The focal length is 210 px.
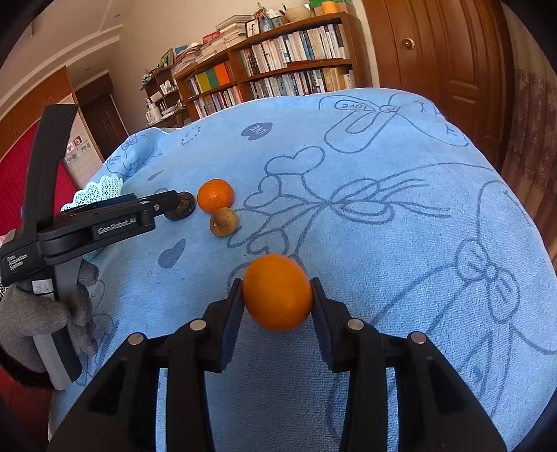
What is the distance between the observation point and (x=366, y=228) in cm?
16.0

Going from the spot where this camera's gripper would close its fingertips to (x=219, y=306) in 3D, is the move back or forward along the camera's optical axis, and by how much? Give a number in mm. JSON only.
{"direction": "back", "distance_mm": 41}

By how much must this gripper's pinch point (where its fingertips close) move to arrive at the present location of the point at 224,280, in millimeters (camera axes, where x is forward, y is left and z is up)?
(33, 42, -4)

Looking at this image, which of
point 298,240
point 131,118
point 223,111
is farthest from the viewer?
point 131,118

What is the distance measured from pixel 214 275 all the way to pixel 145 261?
0.101 m

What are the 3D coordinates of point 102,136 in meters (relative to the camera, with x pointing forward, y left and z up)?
(3.652, 4.343, 2.311)

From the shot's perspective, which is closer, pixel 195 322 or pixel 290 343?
pixel 195 322

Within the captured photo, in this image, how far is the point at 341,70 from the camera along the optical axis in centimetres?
84.0

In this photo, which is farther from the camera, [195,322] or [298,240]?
[298,240]

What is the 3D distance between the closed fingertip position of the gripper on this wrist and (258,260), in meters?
0.027

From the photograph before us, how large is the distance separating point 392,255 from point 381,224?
3.1 cm

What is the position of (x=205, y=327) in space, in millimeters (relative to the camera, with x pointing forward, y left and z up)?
(72, 27, -37)

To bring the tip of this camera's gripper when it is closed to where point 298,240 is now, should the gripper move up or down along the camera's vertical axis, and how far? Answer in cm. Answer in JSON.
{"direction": "up", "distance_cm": 2.8}

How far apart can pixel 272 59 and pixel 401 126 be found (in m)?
1.201

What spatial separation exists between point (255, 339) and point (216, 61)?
5.871 feet

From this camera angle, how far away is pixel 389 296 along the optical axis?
11.8 cm

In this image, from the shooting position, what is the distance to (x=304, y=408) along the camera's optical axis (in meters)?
0.086

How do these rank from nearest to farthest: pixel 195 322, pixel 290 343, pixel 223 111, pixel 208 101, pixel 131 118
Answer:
1. pixel 195 322
2. pixel 290 343
3. pixel 223 111
4. pixel 208 101
5. pixel 131 118

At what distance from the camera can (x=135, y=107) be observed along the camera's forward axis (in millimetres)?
2957

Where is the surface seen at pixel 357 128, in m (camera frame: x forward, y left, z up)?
(0.272, -0.118, 0.146)

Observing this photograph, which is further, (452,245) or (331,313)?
(452,245)

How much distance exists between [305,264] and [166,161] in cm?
40.8

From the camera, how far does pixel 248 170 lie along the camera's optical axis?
0.269 m

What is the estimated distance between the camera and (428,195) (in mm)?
164

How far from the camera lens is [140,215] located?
12.6 cm

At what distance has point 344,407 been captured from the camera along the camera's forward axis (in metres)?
0.080

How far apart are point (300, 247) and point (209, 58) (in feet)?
5.562
